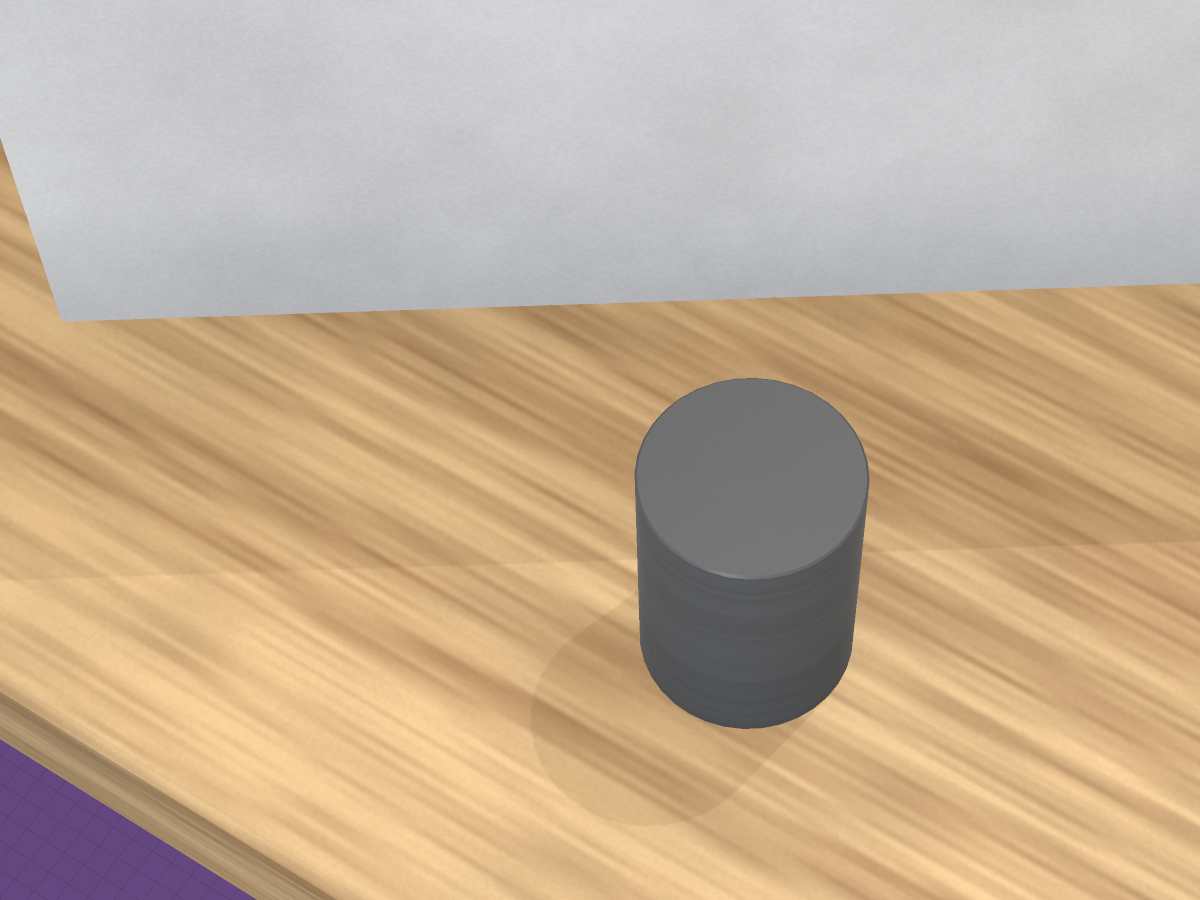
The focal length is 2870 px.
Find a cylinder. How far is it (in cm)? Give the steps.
Location: (749, 550)
Edge pixels: (637, 553), (861, 553)
Span in pixels = 861 − 637 = 224 px
Real span ≈ 3.4 cm
Distance from the camera = focal length × real span ÷ span in pixels = 2870 × 3.4 ÷ 224 = 43.6 cm
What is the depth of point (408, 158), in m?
0.476
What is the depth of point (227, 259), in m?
0.500
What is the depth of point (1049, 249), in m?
0.503
